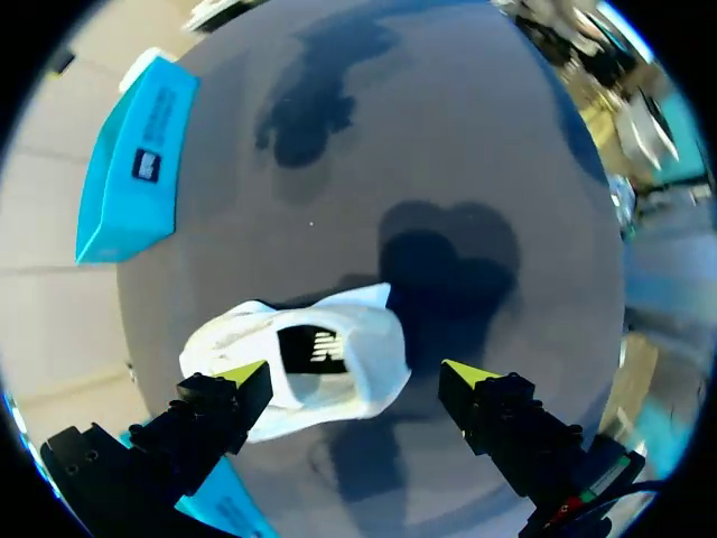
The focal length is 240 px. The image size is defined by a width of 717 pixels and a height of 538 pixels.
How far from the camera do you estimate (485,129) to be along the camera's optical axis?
7.79 inches

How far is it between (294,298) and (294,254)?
0.154 ft

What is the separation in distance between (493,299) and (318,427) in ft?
0.813

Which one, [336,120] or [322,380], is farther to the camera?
[336,120]

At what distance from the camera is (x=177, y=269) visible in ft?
0.966

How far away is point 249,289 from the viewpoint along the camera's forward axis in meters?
0.261

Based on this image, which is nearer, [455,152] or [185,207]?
[455,152]

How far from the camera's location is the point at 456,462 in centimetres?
20.9

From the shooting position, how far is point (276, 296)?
0.831ft

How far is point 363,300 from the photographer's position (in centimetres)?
21.5

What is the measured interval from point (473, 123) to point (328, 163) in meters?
0.170

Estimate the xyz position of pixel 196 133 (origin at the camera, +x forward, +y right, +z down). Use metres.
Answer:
(0.287, -0.278, -0.245)

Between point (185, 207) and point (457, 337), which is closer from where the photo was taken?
point (457, 337)

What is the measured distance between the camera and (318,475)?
250mm

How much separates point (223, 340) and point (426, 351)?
20.0 centimetres

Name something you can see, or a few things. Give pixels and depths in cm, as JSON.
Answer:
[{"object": "dark table", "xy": [448, 168], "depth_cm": 21.0}, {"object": "white sneaker", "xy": [365, 349], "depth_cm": 12.9}]

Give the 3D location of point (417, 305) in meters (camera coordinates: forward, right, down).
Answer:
(0.221, 0.058, 0.029)

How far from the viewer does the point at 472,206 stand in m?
0.207
